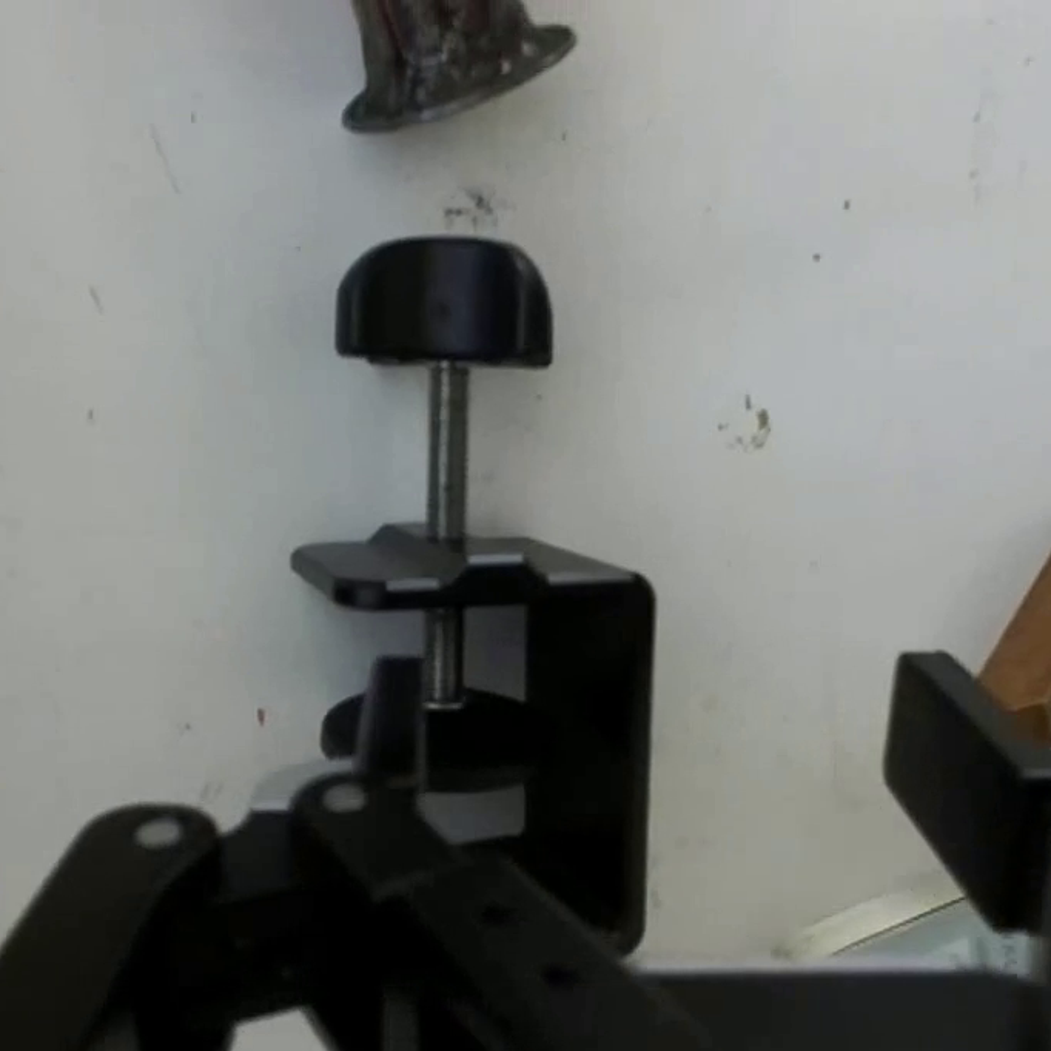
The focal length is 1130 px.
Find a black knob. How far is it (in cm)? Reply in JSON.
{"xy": [446, 302], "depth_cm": 18.4}
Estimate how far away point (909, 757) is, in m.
0.157
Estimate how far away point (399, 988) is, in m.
0.098
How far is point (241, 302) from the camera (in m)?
0.206
